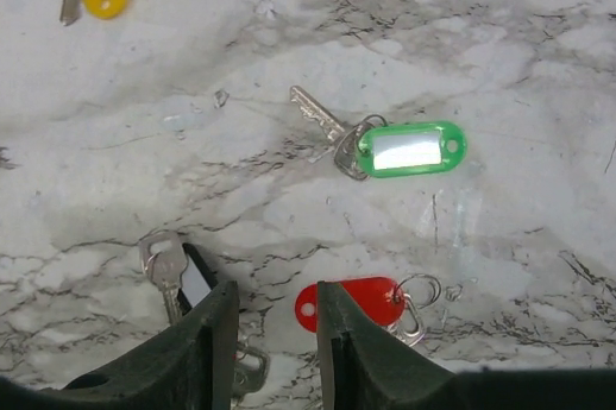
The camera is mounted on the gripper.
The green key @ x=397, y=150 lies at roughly 21 cm from the camera.
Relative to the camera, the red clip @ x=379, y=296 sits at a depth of 21 cm.
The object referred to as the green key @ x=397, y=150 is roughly 5 cm long.
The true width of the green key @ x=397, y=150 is 2 cm.
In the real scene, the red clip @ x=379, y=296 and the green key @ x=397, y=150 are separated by 7 cm, point to point.
